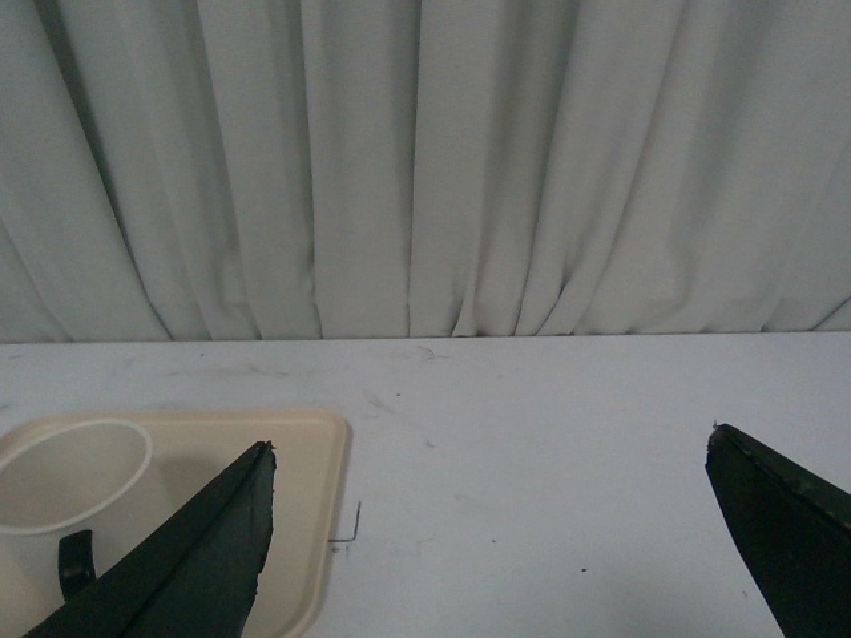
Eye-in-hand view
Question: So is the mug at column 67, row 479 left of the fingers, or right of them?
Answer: The answer is left.

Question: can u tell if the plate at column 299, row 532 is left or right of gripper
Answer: Left.

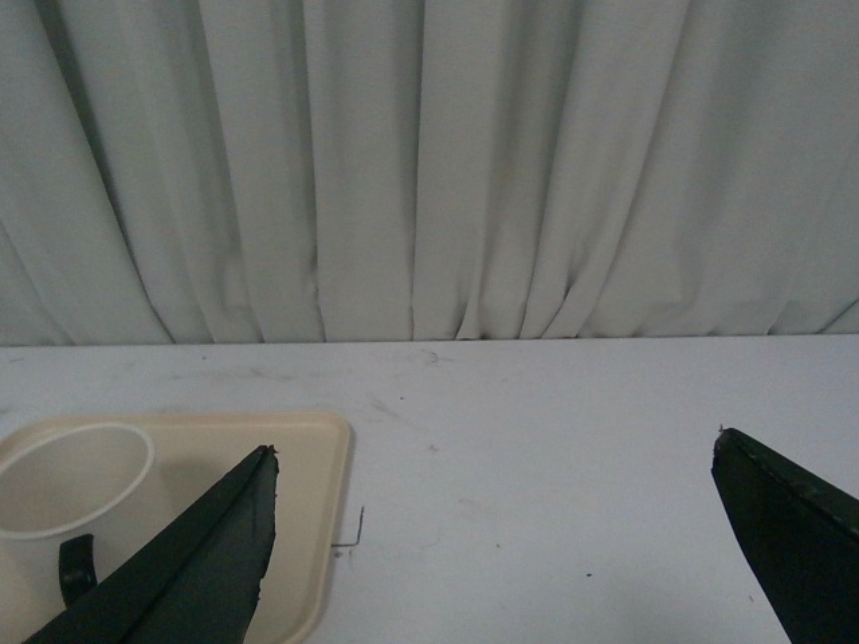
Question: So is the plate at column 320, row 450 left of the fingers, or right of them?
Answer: The answer is left.

